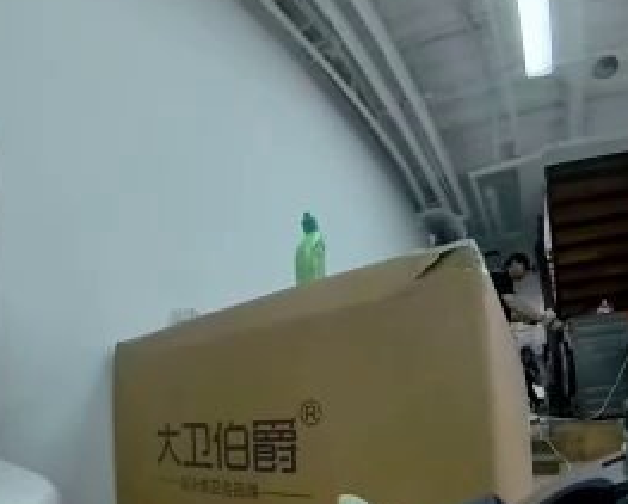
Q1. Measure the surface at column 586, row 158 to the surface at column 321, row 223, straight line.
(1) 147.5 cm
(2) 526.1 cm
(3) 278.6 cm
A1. 3

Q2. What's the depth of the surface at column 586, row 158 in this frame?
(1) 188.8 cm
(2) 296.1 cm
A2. 2

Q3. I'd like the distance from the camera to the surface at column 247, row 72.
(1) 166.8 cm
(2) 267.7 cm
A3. 1

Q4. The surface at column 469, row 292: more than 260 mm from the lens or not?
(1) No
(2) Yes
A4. 2

